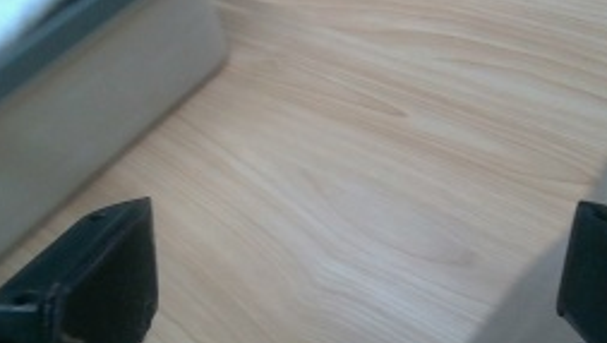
Tell me the distance from the camera to the bin wall near (15, 123).
A. 25cm
B. 14cm
A

Tell me the distance from the camera to point (224, 25).
A. 16cm
B. 38cm
C. 25cm
D. 11cm
B

Tell me the distance from the camera to point (296, 152).
A. 13cm
B. 28cm
C. 59cm
D. 124cm
B

